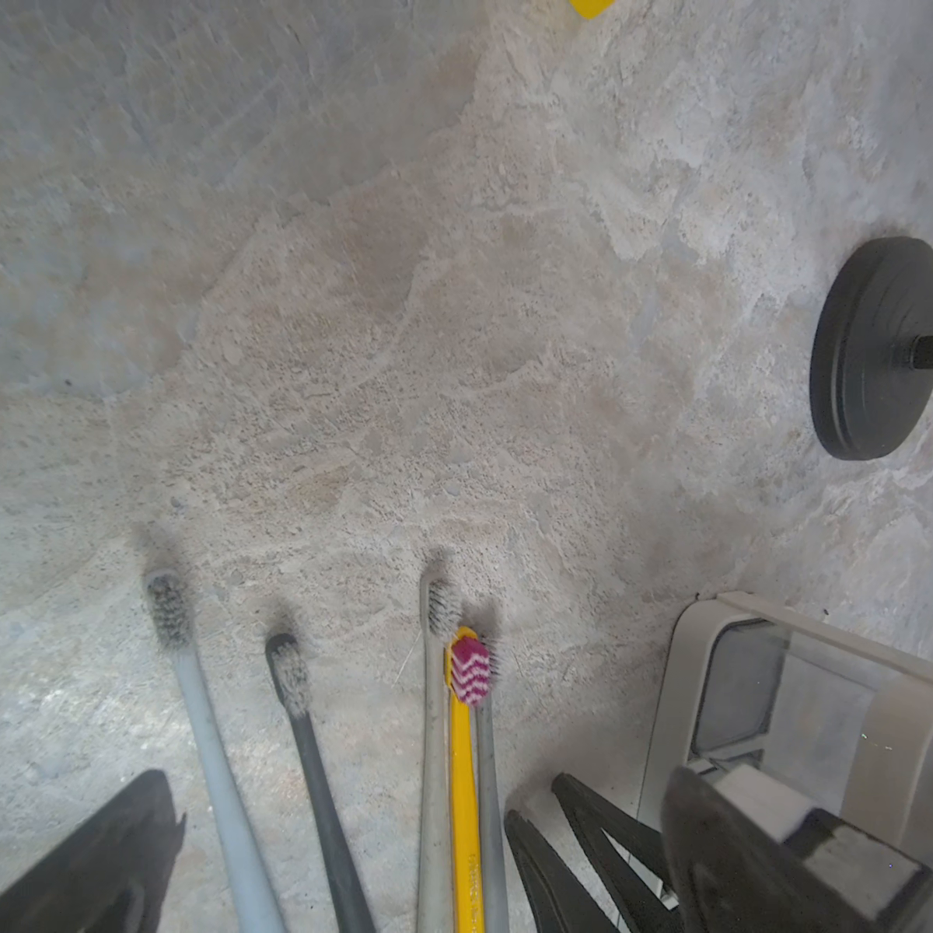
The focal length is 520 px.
The distance from the camera to the black stand at [880, 351] is 0.273 meters.
Distance from the fingertips to the grey toothbrush at [253, 896]: 0.125 meters.
In the eye-in-hand camera, the up/down gap between the gripper's aim and the black stand at [880, 351] is 0.025 meters up.
Relative to the camera, the yellow toothbrush at [466, 662] sits at a depth of 0.182 meters.
Horizontally, the black stand at [880, 351] is offset from the gripper to the right.
